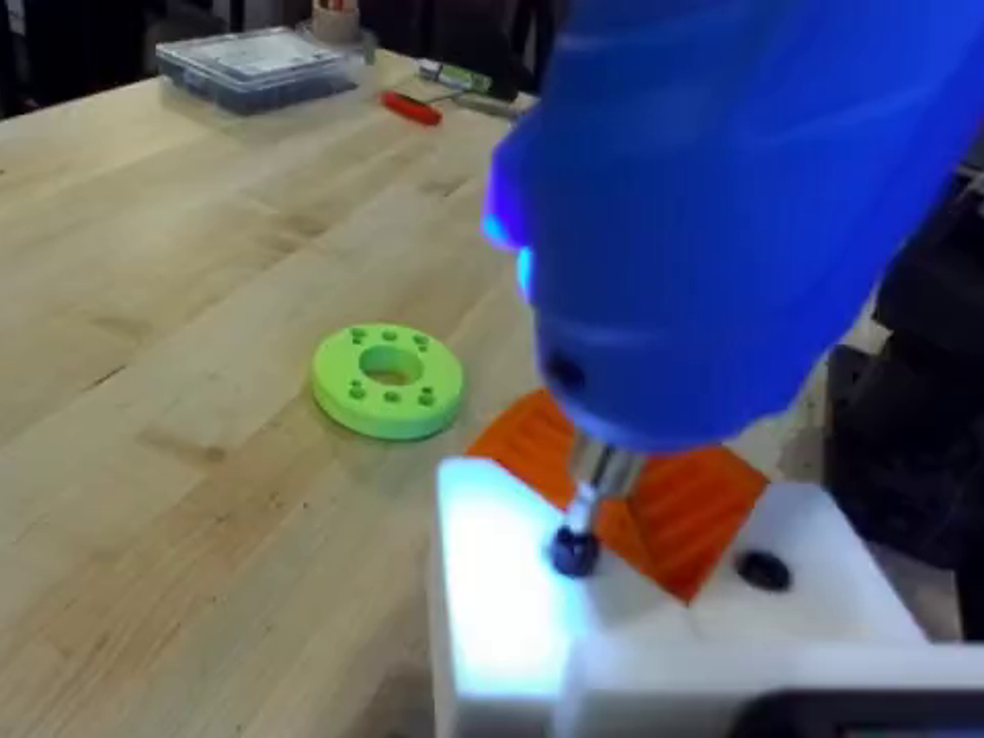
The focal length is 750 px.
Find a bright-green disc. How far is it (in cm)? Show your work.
Position in the image: (388, 384)
Edges: (310, 381), (464, 381)
Apparent size = 464 - 310 = 154 px
True size ≈ 8.8 cm
Depth = focal length × true size / apparent size = 750 × 8.8 / 154 = 42.9 cm
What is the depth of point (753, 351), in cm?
9.1
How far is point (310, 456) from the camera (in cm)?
39.2
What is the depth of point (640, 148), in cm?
8.1
